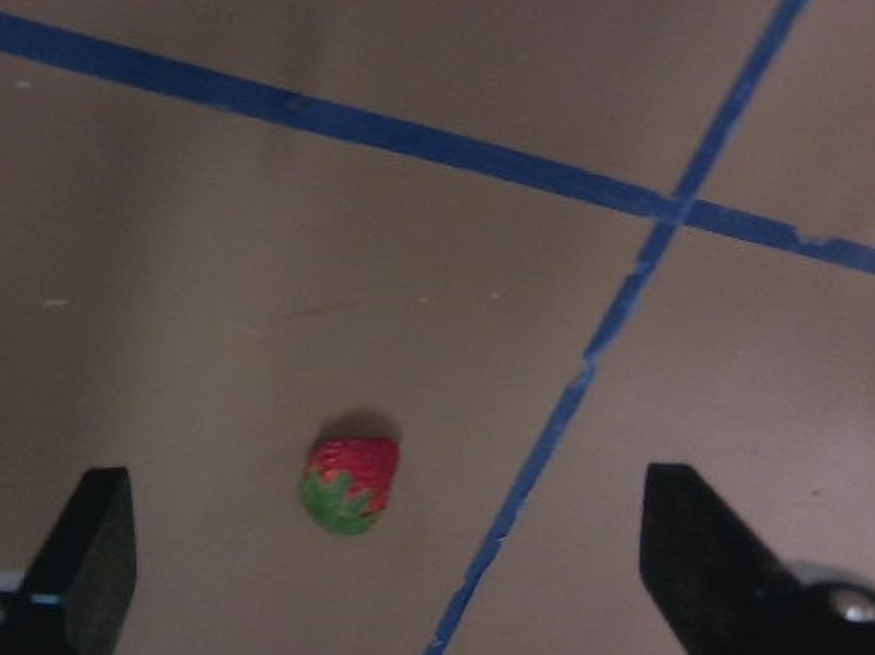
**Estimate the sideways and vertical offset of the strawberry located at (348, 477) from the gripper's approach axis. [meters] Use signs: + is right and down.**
[-0.006, 0.061]

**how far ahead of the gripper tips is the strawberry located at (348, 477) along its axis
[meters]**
0.135

